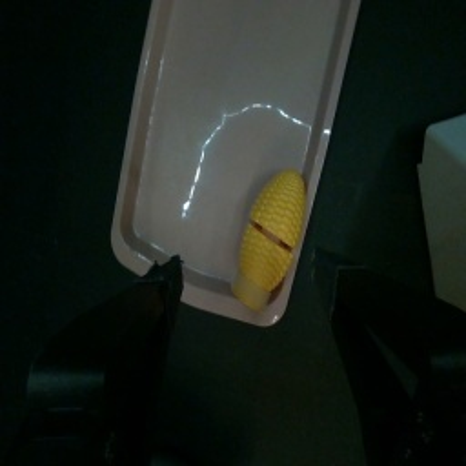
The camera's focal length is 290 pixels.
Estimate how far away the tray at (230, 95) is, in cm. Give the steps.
True size ≈ 14.4 cm
Edge pixels: (129, 123), (321, 166)
Size in pixels = √((321 - 129)² + (166 - 123)²) = 197 px
Depth = focal length · true size / size in pixels = 290 · 14.4 / 197 = 21.2 cm
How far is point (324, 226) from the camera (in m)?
0.213
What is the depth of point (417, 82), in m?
0.197
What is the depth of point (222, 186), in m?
0.218
